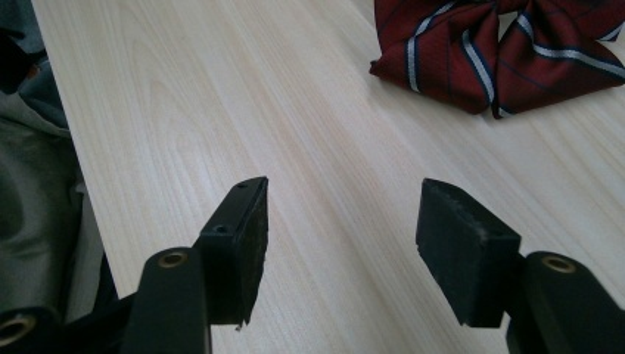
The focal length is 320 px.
Does the point at (x=389, y=164) appear closer to the camera than the point at (x=30, y=316) in this picture? Format: JSON
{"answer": false}

Please identify which of the point at (x=242, y=165) and the point at (x=65, y=304) is nearest the camera. Format: JSON
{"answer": "point at (x=242, y=165)"}

What is the depth value of the point at (x=416, y=37)? Report lengths in centimeters. Format: JSON
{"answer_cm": 16.7}

What distance is there between the point at (x=503, y=127) and the point at (x=30, y=316)? Report lengths in centimeters. Format: JSON
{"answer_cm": 20.3}

Camera distance of the point at (x=503, y=127)? Report lengths in centimeters. Format: JSON
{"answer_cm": 17.6}

Depth estimate for the point at (x=550, y=34), please. Report lengths in centimeters. Format: JSON
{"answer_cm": 16.0}

What distance is there between the point at (x=65, y=304) and the point at (x=389, y=164)? Report lengths in centimeters. Format: JSON
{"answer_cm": 28.7}

In the actual world, the point at (x=550, y=34) is how far from the point at (x=242, y=165)? Report lengths in centimeters. Format: JSON
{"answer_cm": 17.8}

